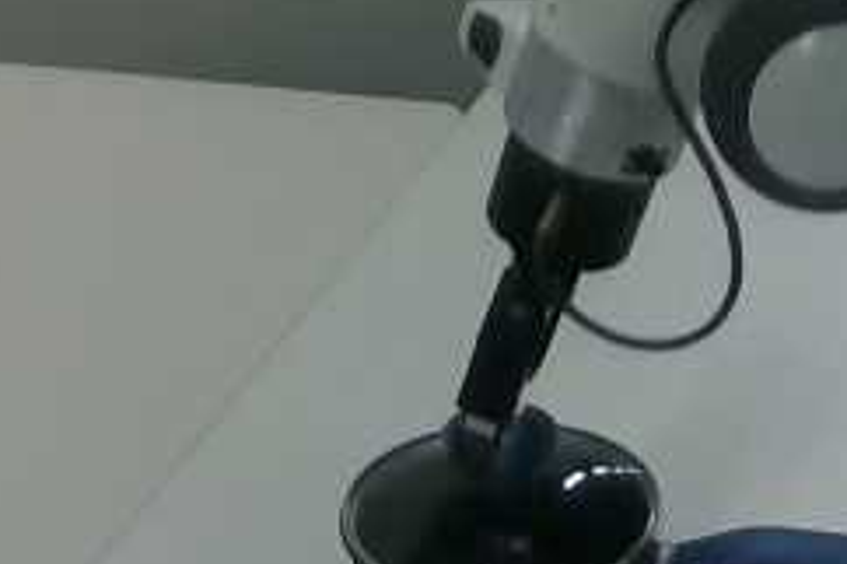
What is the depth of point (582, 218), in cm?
98.8
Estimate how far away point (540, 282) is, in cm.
101.0
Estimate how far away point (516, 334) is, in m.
0.99
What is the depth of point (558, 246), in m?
1.00
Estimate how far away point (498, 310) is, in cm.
99.4
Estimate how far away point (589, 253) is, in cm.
100.2
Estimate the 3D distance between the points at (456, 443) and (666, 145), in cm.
18.1
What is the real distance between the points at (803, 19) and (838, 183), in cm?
6.8
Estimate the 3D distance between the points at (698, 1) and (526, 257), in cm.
14.9
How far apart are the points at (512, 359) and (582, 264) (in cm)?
5.6
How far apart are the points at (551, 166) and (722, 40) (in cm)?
15.6
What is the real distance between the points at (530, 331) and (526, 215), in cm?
5.4
